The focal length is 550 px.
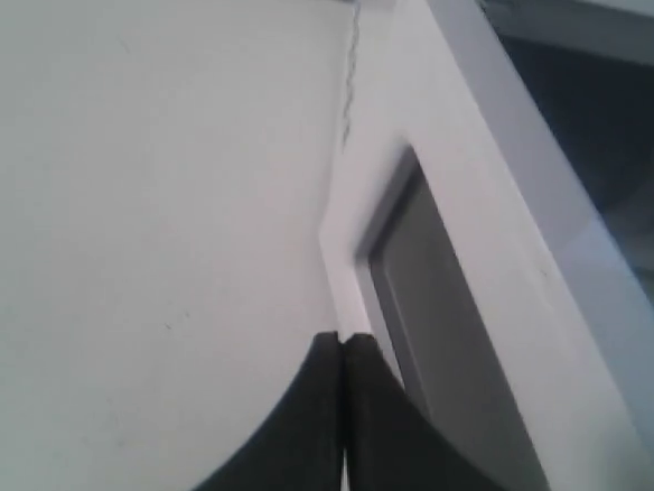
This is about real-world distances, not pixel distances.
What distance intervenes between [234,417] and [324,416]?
1.012ft

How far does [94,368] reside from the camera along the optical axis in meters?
0.38

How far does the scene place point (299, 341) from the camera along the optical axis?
1.354 feet

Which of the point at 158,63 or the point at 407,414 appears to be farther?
the point at 158,63

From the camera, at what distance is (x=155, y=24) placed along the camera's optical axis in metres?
0.59

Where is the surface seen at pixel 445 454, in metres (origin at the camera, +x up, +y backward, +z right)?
(-0.028, -0.074, 0.016)

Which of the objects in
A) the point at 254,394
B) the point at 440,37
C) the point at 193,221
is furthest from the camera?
the point at 193,221

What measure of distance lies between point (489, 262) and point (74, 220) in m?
0.34

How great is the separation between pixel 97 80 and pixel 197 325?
10.98 inches

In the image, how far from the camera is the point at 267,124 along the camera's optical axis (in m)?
0.54

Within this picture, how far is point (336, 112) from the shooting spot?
566 millimetres

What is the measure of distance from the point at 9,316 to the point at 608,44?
41.2 cm

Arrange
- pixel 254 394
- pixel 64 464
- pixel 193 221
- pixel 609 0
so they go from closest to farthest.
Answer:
pixel 609 0
pixel 64 464
pixel 254 394
pixel 193 221

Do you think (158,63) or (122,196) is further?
(158,63)

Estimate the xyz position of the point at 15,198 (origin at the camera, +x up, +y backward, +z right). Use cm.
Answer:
(3.7, -43.8, -24.4)

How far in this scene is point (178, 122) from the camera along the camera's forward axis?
518 mm

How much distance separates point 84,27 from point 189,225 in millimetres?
276

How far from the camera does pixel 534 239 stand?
0.613ft

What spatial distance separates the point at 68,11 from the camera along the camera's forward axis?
58.0 centimetres

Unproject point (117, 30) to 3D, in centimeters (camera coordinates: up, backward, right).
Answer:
(22.4, -57.8, -21.9)

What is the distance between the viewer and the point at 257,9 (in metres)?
0.65

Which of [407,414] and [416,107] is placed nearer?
[407,414]
